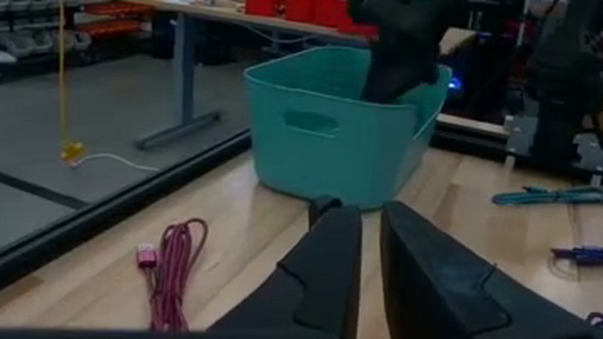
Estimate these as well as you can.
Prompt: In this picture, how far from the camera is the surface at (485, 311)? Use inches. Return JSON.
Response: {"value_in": 2.5}

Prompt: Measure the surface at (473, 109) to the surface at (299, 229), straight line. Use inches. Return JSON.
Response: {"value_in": 115.6}

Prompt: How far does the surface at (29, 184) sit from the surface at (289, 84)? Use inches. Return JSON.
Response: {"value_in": 83.1}

